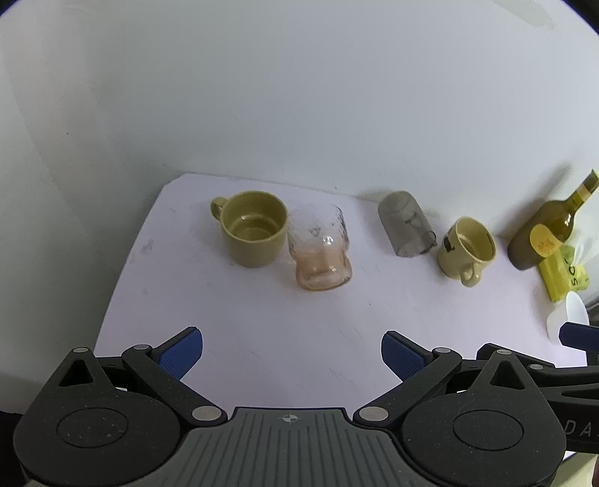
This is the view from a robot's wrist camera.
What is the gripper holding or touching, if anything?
The gripper isn't holding anything.
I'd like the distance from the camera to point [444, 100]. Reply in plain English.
The camera is separated from point [444, 100] by 0.305 meters.
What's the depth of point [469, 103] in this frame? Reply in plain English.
Point [469, 103] is at a depth of 0.297 meters.
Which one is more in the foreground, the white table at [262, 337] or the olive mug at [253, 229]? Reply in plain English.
Of the white table at [262, 337] and the olive mug at [253, 229], nearest the camera position is the white table.
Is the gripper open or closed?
The gripper is open, with its fingers spread apart.
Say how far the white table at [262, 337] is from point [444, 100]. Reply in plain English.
A straight line from the white table at [262, 337] to point [444, 100] would be 0.405 meters long.
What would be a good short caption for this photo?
Mugs, glasses and a bottle on a white table
